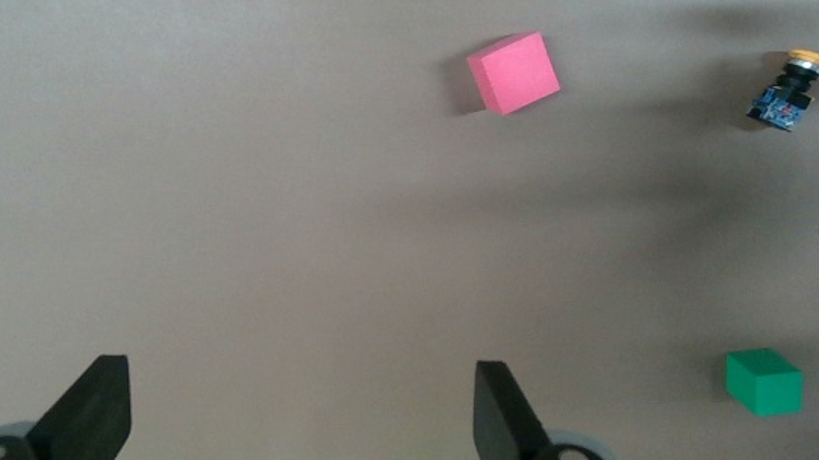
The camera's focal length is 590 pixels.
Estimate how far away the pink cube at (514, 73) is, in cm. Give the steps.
Physical size: about 6.5 cm
Opposite edges: (500, 39), (526, 103)
Apparent size = sqrt((526 - 500)^2 + (103 - 39)^2) = 69 px
Depth = focal length * physical size / apparent size = 590 * 6.5 / 69 = 55.6 cm
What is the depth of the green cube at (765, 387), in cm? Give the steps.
Physical size: about 7.3 cm
Opposite edges: (765, 348), (765, 415)
Apparent size = 415 - 348 = 67 px
Depth = focal length * physical size / apparent size = 590 * 7.3 / 67 = 64.3 cm
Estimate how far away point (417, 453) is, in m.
0.700
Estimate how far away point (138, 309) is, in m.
0.662
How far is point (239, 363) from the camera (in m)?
0.676
